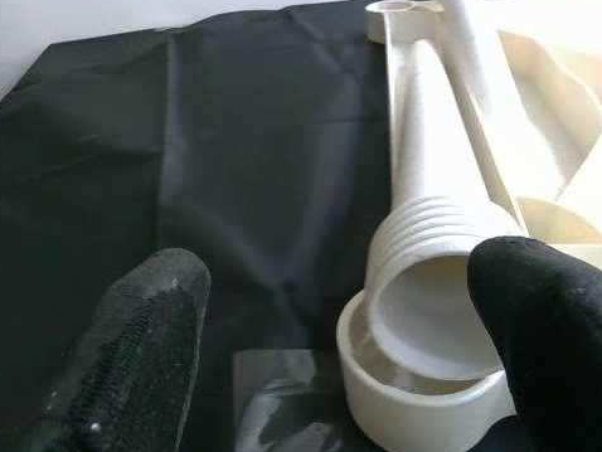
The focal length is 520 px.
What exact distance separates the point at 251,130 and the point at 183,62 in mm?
172

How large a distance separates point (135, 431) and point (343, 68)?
441mm

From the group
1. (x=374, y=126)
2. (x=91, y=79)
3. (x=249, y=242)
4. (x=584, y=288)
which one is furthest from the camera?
(x=91, y=79)

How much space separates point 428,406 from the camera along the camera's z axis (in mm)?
152

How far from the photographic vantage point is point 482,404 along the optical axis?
6.21 inches

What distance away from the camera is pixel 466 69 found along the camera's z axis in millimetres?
345

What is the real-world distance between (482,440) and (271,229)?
15.9 cm

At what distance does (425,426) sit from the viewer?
15.7 centimetres

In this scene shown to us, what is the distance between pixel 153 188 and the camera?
349 mm

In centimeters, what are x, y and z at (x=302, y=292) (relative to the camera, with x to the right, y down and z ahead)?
(0.1, 3.2, 25.0)

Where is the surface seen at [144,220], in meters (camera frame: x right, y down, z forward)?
(-0.097, -0.003, 0.319)

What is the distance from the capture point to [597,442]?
6.5 centimetres

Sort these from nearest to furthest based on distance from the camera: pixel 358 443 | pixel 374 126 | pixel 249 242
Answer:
pixel 358 443
pixel 249 242
pixel 374 126

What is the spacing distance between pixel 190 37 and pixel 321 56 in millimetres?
177

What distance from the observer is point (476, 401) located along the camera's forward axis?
15.3cm

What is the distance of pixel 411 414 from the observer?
0.508 feet

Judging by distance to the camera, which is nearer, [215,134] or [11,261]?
[11,261]

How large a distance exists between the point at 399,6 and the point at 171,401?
18.91 inches

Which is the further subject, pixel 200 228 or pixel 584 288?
pixel 200 228

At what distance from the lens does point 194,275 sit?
94 mm

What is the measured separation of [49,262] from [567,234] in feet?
0.867

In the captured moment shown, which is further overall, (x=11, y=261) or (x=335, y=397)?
(x=11, y=261)

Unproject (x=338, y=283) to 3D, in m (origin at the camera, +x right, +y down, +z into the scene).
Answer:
(0.018, 0.028, 0.255)
